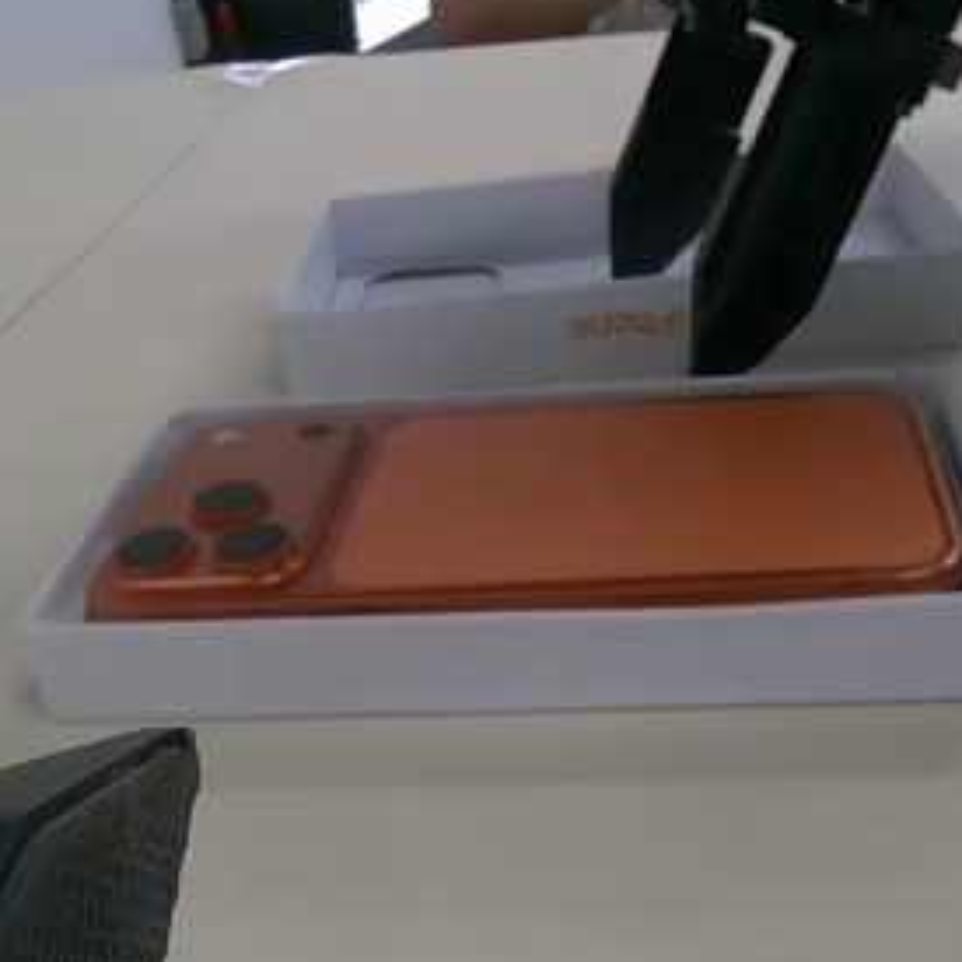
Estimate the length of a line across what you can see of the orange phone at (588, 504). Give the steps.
Actual size ≈ 15.6 cm
Edges: (124, 524), (952, 490)
Size in the image = √((952 − 124)² + (524 − 490)²) = 829 px
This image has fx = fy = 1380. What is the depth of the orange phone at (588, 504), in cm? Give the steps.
Depth = focal length × actual size ÷ size in the image = 1380 × 15.6 ÷ 829 = 26.0 cm
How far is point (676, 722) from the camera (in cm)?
23.7
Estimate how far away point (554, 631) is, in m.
0.234
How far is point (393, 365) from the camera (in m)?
0.356
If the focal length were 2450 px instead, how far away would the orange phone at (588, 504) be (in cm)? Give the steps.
Depth = focal length × actual size ÷ size in the image = 2450 × 15.6 ÷ 829 = 46.1 cm
